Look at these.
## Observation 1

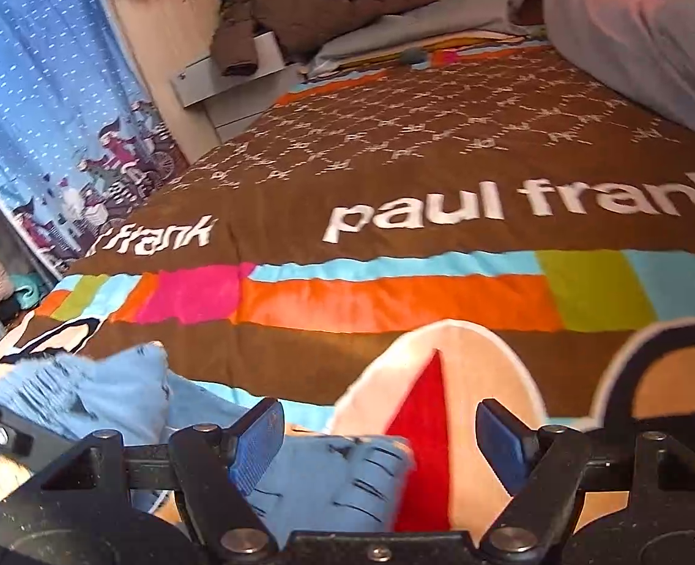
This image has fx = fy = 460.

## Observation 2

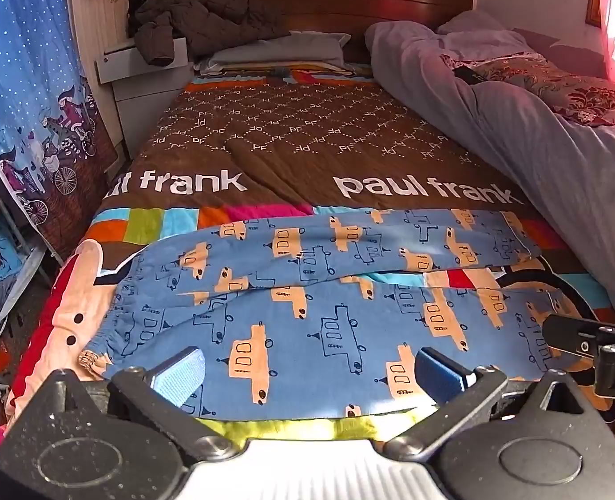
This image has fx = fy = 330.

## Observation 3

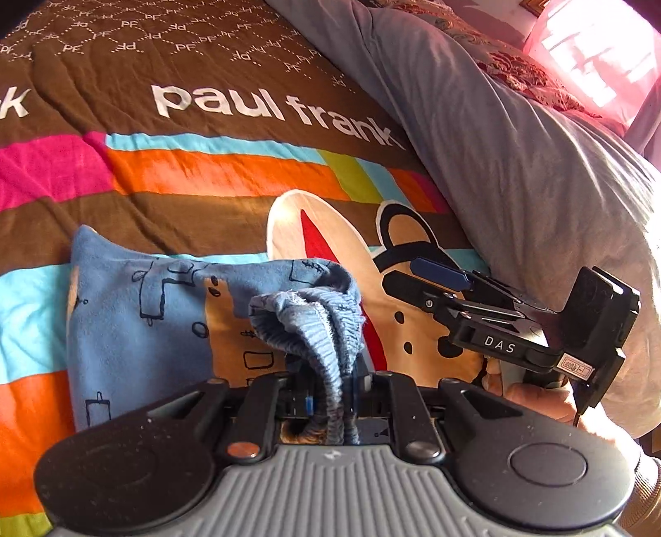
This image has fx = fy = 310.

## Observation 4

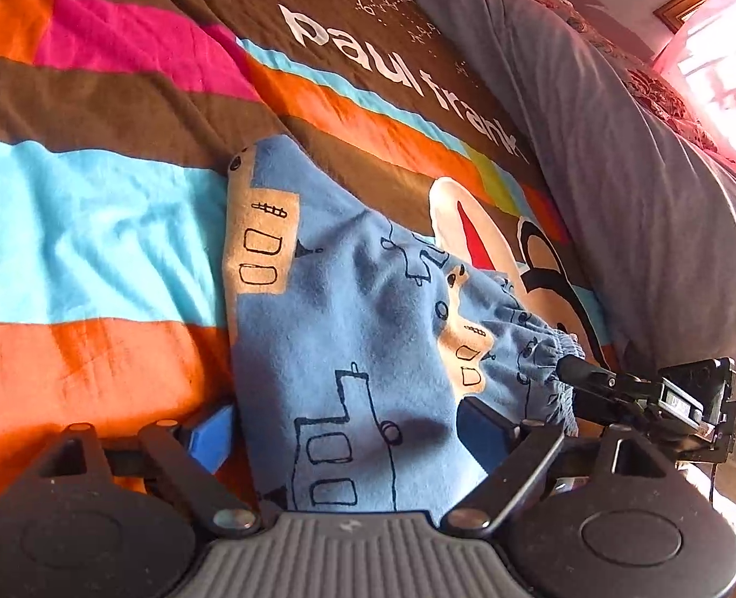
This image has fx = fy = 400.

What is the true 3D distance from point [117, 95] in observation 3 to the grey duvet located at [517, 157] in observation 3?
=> 513 millimetres.
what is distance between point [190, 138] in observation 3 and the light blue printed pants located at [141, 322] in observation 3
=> 228 millimetres.
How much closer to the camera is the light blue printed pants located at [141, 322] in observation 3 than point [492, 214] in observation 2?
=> 431 millimetres.
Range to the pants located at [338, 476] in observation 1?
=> 195 millimetres.
